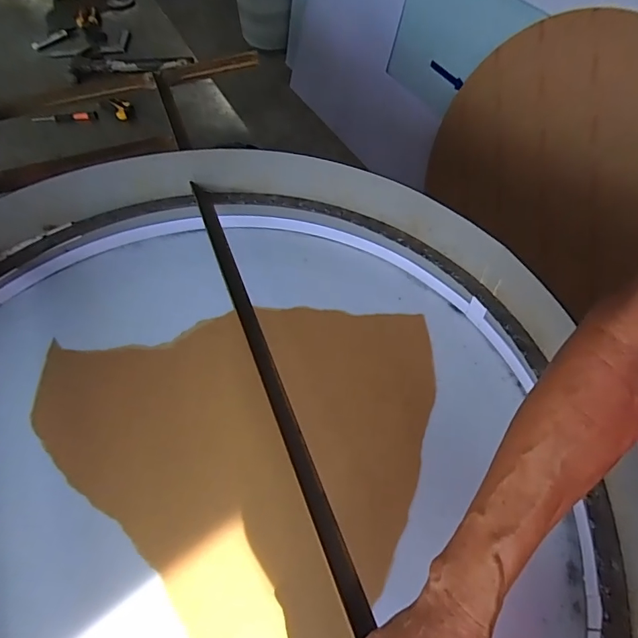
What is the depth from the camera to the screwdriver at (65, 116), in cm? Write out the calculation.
Edge pixels: (31, 119), (98, 115)
Actual span across the line of sight ≈ 14.4 cm
Span in the image = √((98 − 31)² + (119 − 115)²) = 67 px
Focal length ≈ 450 px
Distance from the camera = focal length × actual span ÷ span in the image = 450 × 14.4 ÷ 67 = 96.7 cm
